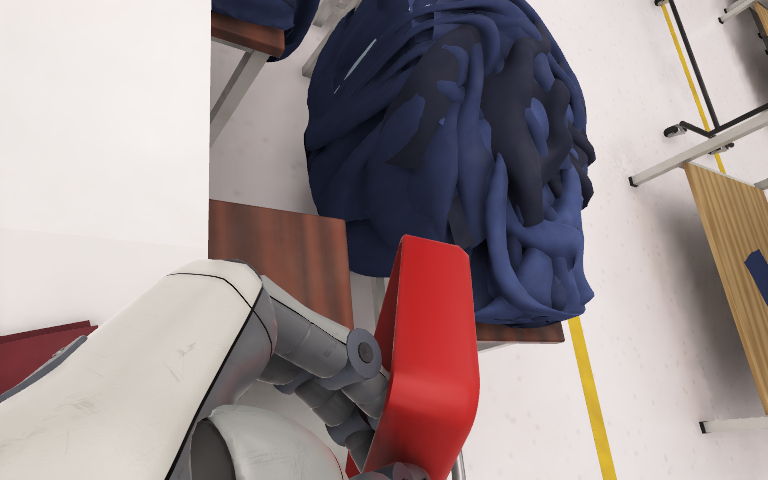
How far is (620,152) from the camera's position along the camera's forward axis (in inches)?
85.42

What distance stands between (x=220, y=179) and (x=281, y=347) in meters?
1.049

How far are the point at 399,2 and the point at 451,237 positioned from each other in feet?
1.336

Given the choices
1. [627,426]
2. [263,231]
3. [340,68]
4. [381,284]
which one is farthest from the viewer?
[627,426]

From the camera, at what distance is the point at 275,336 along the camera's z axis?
12.9 cm

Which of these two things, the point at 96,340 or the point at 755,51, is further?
the point at 755,51

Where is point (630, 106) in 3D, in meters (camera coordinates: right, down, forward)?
(1.083, -0.587, 2.370)

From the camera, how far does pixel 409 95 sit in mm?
825

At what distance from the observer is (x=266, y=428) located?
98 mm

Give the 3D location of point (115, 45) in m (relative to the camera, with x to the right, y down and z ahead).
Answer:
(-0.138, -0.100, 0.276)

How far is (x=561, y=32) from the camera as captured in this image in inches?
88.55

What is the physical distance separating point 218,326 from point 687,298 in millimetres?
2294

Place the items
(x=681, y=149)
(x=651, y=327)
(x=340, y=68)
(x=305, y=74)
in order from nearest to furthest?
(x=340, y=68) → (x=305, y=74) → (x=651, y=327) → (x=681, y=149)

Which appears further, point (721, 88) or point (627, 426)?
point (721, 88)

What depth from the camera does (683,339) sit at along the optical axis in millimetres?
1940

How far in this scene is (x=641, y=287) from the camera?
6.252ft

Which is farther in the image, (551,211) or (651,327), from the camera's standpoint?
(651,327)

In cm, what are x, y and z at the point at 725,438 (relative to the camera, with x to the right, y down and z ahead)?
(118.2, 68.7, 186.7)

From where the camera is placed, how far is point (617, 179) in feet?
6.822

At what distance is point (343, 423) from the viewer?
0.186m

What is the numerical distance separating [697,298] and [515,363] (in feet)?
3.634

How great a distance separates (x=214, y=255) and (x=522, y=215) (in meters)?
0.444

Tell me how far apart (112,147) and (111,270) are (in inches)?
2.42
